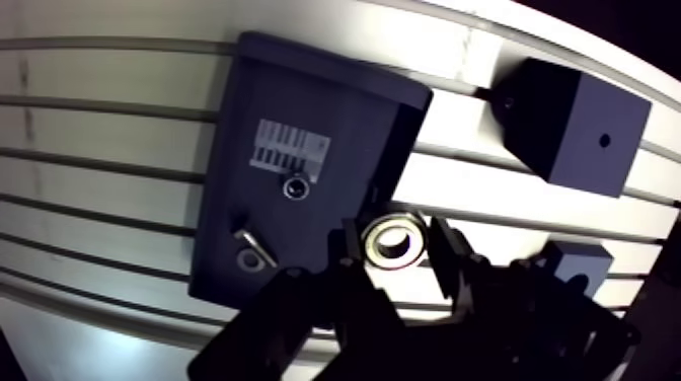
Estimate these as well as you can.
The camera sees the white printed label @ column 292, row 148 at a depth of 27.1 centimetres.
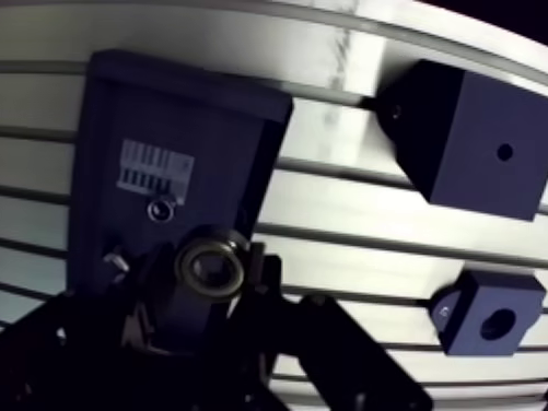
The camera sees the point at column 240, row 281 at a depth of 17.4 centimetres.
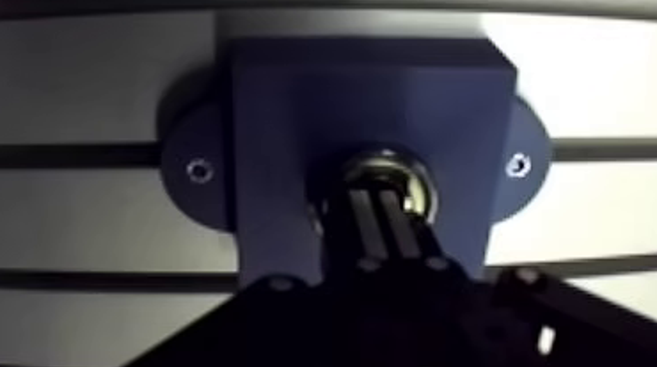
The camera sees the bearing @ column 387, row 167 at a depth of 17.8 centimetres.
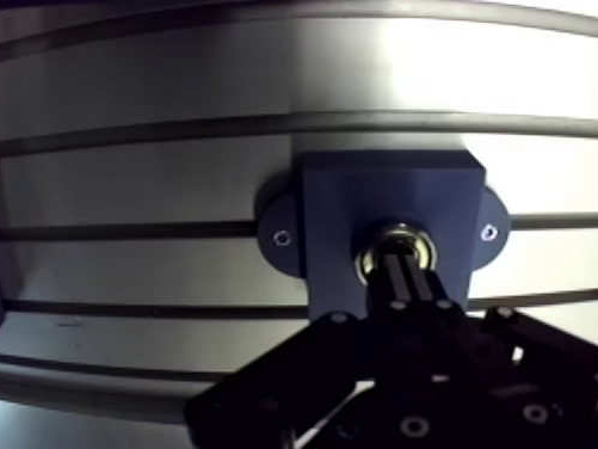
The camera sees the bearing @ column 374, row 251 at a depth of 18.2 centimetres.
